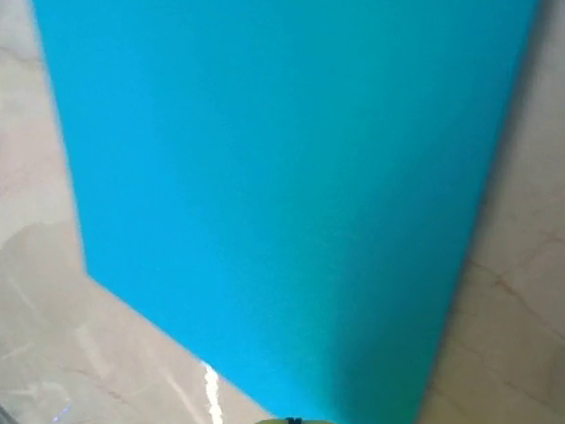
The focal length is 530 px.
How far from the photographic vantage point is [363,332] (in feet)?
0.29

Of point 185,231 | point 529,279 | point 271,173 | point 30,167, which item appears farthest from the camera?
point 30,167

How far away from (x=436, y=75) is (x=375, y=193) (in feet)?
0.06

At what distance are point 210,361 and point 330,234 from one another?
5.7 centimetres

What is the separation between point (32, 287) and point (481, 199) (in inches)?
6.41

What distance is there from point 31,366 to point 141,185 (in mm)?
149

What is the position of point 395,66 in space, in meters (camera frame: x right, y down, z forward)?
(0.014, -0.018, 0.067)

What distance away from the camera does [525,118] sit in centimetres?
6.0

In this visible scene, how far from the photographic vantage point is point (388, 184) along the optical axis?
0.242ft

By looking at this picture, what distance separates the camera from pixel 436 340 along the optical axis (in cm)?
7.8

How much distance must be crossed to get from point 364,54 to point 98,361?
0.460ft

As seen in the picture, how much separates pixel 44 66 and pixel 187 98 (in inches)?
1.84

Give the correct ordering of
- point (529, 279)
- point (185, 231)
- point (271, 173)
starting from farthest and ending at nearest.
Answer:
1. point (185, 231)
2. point (271, 173)
3. point (529, 279)

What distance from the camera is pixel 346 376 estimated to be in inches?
3.71

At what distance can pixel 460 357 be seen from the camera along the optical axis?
0.253 feet

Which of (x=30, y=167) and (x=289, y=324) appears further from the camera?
(x=30, y=167)

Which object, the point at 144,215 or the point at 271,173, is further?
the point at 144,215

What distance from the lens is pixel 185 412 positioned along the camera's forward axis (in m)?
0.14

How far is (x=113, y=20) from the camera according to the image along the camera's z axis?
99mm

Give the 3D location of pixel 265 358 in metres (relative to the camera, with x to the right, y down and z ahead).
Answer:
(-0.004, 0.031, 0.109)

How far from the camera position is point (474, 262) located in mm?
70

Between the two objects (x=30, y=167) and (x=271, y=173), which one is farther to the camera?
(x=30, y=167)

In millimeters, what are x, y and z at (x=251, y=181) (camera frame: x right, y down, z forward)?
(-5, -5, 91)
